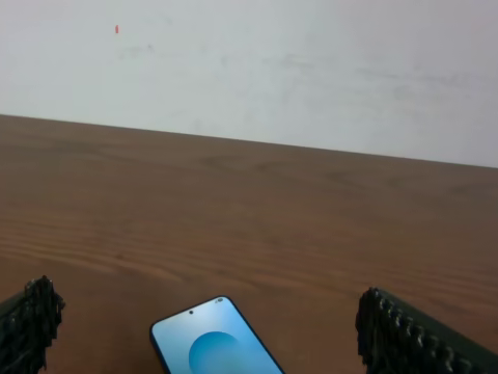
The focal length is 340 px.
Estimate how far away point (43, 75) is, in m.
0.581
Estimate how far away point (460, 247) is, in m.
0.401
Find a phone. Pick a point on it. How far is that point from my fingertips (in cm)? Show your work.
Where the fingertips would meet: at (204, 306), depth ~ 9.5 cm
Phone: at (206, 342), depth ~ 25.8 cm
Ahead = object depth - fingertip depth = 25.8 - 9.5 = 16.3 cm
Right of the fingertips ~ 0.0 cm
Down from the fingertips ~ 8.5 cm
Straight-line distance = sqrt(ahead**2 + right**2 + down**2) = sqrt(16.3**2 + 0.0**2 + 8.5**2) = 18.4 cm
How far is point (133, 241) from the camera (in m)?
0.363
